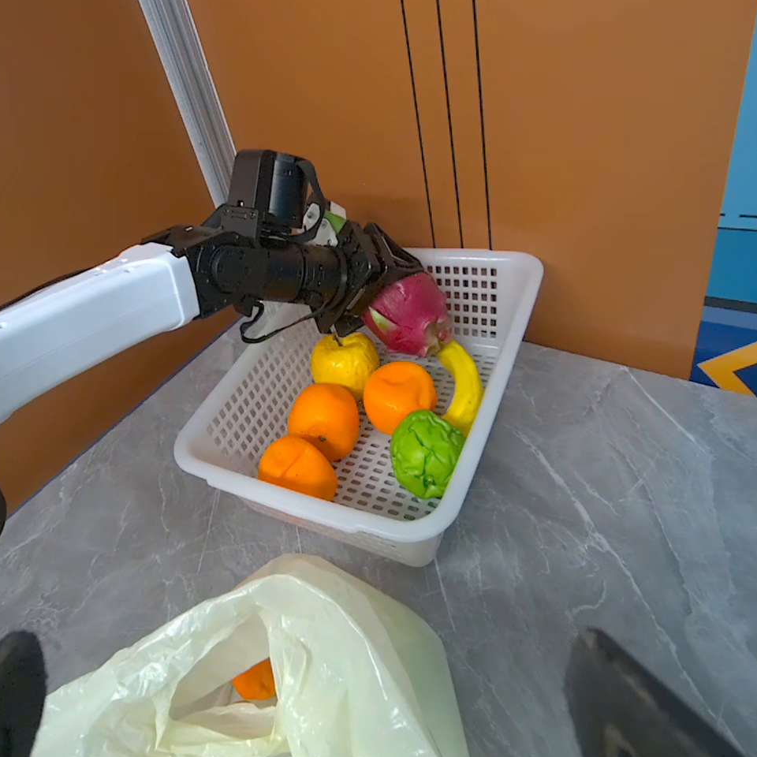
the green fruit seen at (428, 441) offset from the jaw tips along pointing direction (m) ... 0.319
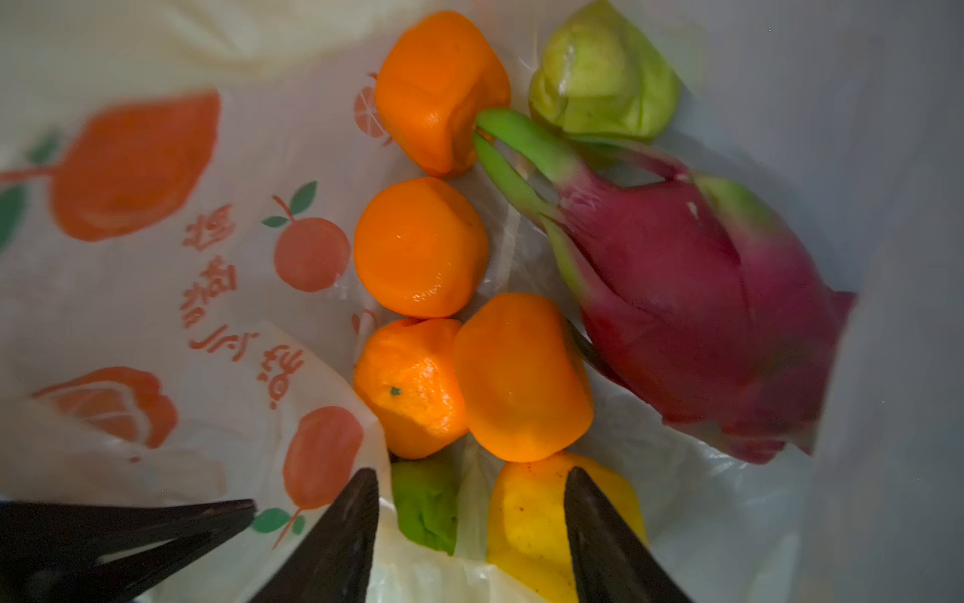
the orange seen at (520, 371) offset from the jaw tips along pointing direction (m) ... 0.058
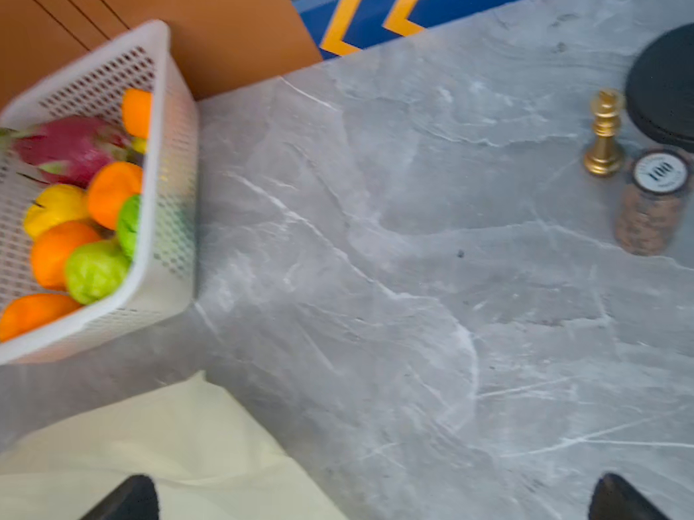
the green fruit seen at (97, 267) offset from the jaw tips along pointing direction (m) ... 0.323
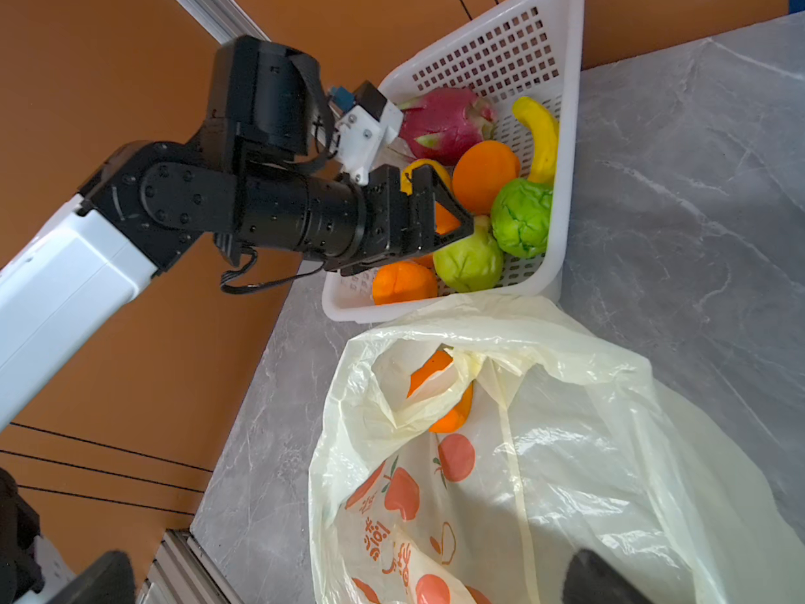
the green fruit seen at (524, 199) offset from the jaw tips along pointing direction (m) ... 0.360
